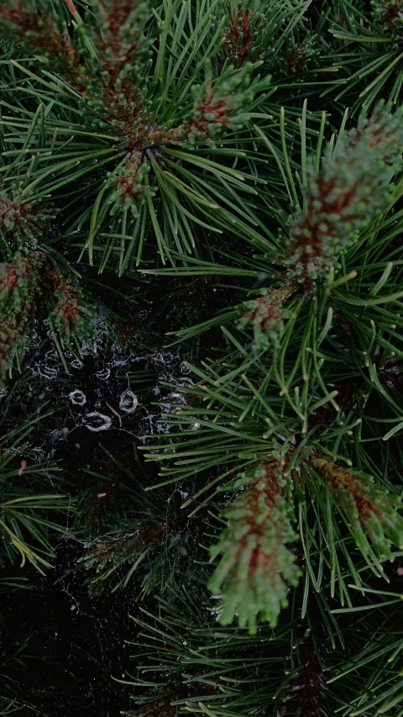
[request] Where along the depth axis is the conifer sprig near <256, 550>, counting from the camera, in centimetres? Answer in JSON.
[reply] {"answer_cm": 21.4}
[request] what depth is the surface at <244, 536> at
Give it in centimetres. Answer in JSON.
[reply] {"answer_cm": 21.8}
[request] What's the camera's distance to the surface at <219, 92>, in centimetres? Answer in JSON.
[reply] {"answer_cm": 23.3}
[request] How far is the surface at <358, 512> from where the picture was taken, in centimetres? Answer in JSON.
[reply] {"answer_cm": 23.9}
